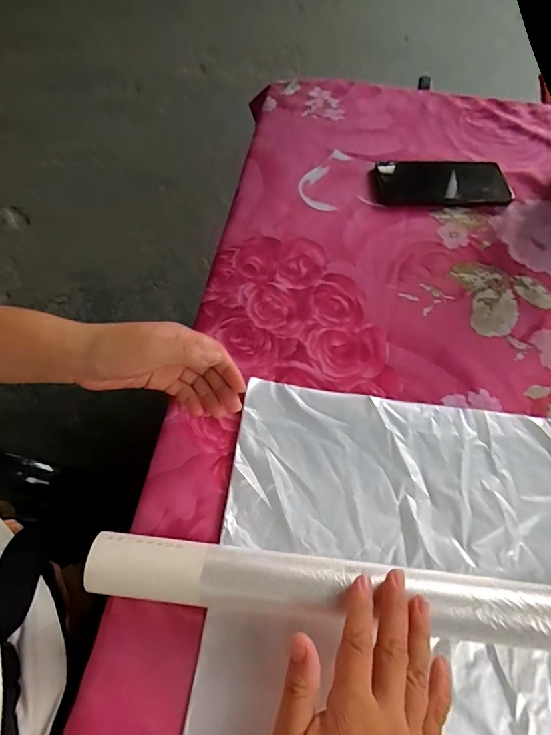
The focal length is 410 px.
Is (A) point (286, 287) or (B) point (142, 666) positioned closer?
(B) point (142, 666)

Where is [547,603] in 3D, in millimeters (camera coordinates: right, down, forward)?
(183, 159, 279)

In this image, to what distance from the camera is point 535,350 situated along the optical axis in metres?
0.411

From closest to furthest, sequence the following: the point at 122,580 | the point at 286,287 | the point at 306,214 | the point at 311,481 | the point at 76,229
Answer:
the point at 122,580 → the point at 311,481 → the point at 286,287 → the point at 306,214 → the point at 76,229

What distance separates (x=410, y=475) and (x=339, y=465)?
0.059 metres

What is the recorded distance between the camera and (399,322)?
423 mm

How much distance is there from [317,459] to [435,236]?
0.988 ft

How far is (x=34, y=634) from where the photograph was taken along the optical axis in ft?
1.013

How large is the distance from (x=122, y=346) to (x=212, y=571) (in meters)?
0.163

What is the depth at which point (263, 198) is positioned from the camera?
0.504m

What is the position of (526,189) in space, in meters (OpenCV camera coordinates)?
(0.313, -0.222, 0.517)

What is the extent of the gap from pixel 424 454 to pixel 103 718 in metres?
0.298

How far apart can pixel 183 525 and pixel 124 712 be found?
0.391ft

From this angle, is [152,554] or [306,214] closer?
[152,554]

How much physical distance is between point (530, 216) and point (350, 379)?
0.315 m

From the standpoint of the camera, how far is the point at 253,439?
35.5cm

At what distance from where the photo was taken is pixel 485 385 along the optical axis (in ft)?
1.281

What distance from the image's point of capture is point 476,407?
1.250ft

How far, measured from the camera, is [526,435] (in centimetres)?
36.4

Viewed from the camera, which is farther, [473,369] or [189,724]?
[473,369]

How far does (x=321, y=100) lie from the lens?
0.600 m

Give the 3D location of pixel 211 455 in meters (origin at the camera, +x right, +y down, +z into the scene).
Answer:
(-0.055, 0.076, 0.355)

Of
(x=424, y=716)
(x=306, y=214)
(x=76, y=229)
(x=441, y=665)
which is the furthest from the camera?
(x=76, y=229)
